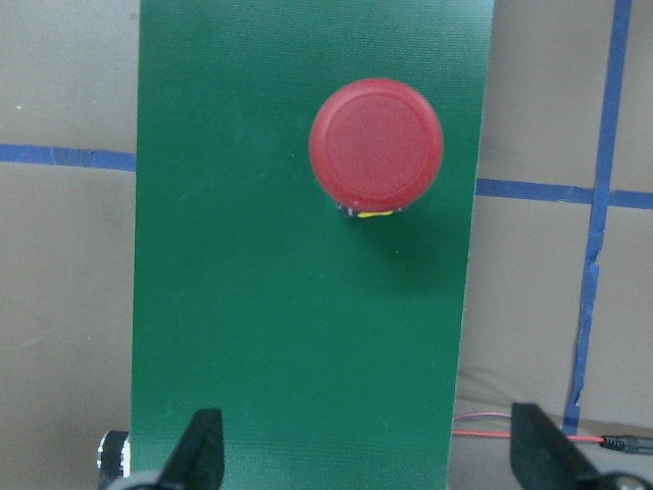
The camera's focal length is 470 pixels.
Query: What's the sideways correction so the jaws line up with the red button, in millimetres? No need to be exact. Write numbers in words.
Result: Four millimetres to the right
Query: In the tool frame, what's the up-or-down component of the offset to the red button from the tool axis, in millimetres? No need to be exact. Write numbers in words.
Result: Ninety-four millimetres up
